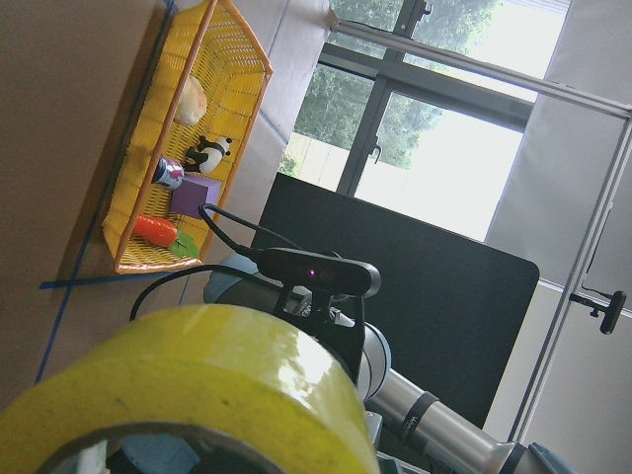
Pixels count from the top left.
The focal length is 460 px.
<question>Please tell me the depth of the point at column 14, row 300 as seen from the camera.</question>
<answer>53.1 cm</answer>
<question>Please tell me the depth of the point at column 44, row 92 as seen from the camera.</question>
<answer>46.9 cm</answer>
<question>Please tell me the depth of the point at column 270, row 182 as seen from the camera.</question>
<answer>139.4 cm</answer>
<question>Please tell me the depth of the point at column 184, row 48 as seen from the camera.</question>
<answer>60.9 cm</answer>
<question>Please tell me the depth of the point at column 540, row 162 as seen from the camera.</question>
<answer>240.0 cm</answer>
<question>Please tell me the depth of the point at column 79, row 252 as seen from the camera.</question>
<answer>61.7 cm</answer>
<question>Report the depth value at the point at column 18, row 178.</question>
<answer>47.4 cm</answer>
